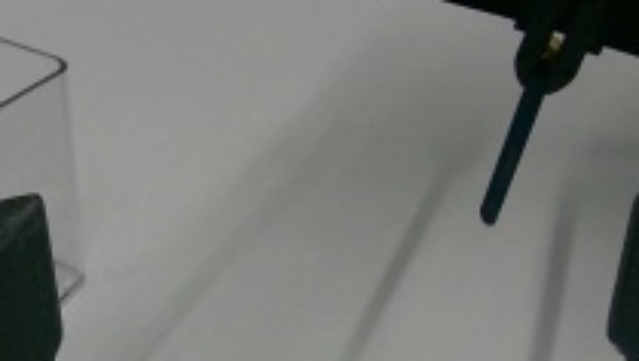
Which one is deeper in the image, pixel 377,62 or pixel 255,178?

pixel 377,62

Quick one: depth of pixel 74,301 (centimeters)?

23.5 cm

Please tell me the depth of pixel 249,344 as seen from the camera. [centimeters]

23.3 cm

Is the gap between the camera and pixel 71,44 smaller than 60 cm?

yes

I want to know how far pixel 105,4 is from the camera. [centimeters]

44.9 cm

How far back from the lens is pixel 570,53 (centimeters)?

26.6 cm

